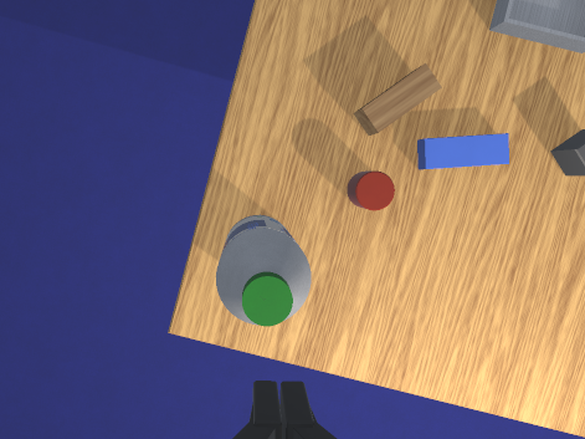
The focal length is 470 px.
Prompt: Has the spot at pixel 421,338 got more than 0.9 meters of space between it and the camera?
Response: no

Prompt: The block near 398,100 to the spot at pixel 190,147, how far? Use a full sentence.
Response: The block near 398,100 and the spot at pixel 190,147 sit about 0.87 meters from each other.

Prompt: Depth reading at the bottle near 262,258? Use a full sentence.
Response: The bottle near 262,258 appears at a camera distance of 0.31 meters.

Prompt: i need the depth for the block near 398,100
Use a full sentence.
Response: The z-distance from the camera to the block near 398,100 is 0.44 meters.

Prompt: Tell me the distance from the camera to the cylinder near 370,190. Use a full sentence.
Response: The camera is separated from the cylinder near 370,190 by 0.44 meters.

Prompt: camera to the spot at pixel 414,50 distance pls
Use a full sentence.
Response: In camera coordinates, the spot at pixel 414,50 has a depth of 0.47 meters.

